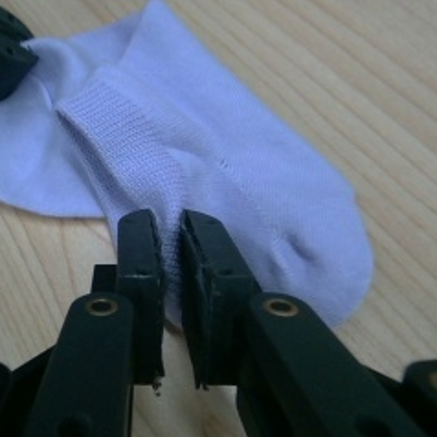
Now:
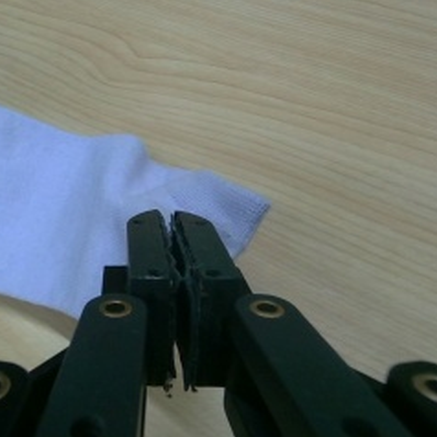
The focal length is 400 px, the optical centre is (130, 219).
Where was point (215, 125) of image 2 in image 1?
out of view
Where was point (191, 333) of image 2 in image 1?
on the gripper
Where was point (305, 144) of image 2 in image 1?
out of view
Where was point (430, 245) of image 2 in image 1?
out of view
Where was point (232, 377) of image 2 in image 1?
on the gripper
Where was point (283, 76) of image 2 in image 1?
out of view
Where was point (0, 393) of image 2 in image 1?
on the gripper
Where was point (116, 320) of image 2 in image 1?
on the gripper
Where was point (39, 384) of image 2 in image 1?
on the gripper
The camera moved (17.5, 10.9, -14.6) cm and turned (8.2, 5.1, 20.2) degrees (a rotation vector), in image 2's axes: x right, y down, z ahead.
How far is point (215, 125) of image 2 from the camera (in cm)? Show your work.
In image 1: out of view, so can't triangulate
Estimated depth ~ 19.9 cm
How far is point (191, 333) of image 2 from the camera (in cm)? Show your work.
In image 1: it moves with the camera, so can't triangulate
Estimated depth ~ 7.9 cm
